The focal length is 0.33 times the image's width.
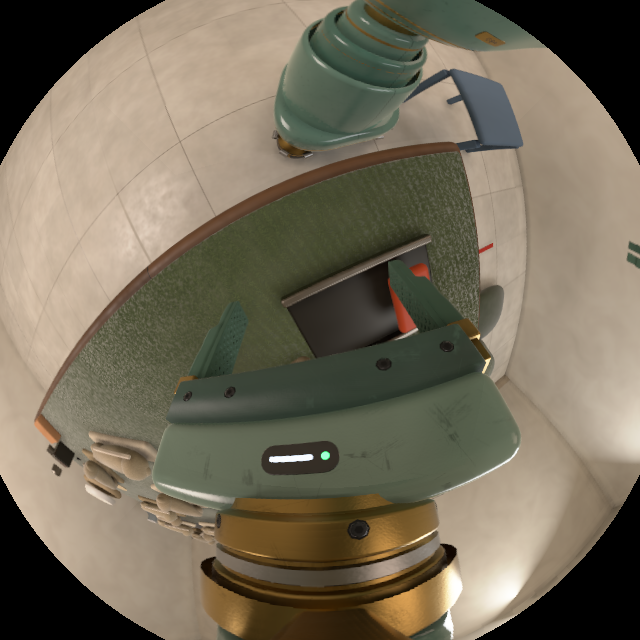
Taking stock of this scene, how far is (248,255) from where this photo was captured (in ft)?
0.766

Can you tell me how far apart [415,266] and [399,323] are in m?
0.081

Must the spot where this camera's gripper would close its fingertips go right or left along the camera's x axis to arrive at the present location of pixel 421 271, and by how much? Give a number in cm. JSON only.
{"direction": "right", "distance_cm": 13.3}

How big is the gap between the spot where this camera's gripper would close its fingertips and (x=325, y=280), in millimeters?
103

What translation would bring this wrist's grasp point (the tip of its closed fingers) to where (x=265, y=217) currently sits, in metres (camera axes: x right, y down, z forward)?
(-0.057, -0.096, 0.066)

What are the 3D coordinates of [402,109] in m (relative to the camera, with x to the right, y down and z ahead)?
(0.416, -1.060, 0.644)

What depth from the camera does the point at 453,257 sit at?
0.289 meters

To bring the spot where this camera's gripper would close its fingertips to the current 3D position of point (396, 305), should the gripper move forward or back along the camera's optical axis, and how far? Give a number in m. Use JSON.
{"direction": "forward", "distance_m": 0.113}

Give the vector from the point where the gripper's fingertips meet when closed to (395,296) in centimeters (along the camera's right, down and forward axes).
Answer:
(9.9, -1.0, 10.5)

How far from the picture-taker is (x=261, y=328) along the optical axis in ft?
0.921

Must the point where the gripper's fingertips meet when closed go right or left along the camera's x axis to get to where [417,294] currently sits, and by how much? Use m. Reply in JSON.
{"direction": "right", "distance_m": 0.055}

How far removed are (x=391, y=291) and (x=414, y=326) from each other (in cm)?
6.8

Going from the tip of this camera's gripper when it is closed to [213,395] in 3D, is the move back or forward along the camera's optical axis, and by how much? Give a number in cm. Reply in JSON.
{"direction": "back", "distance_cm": 8.6}

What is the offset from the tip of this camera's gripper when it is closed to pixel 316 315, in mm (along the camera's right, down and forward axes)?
(0, 14, 135)

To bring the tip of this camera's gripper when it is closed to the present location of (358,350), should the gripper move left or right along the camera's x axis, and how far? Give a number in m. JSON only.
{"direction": "right", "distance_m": 0.017}

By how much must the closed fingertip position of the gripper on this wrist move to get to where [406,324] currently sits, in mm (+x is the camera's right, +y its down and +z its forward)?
(123, 26, 126)

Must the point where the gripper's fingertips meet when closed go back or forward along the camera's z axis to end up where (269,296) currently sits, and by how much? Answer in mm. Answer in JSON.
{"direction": "forward", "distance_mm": 111}

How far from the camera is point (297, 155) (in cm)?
63.8

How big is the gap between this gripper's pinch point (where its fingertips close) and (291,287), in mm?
118
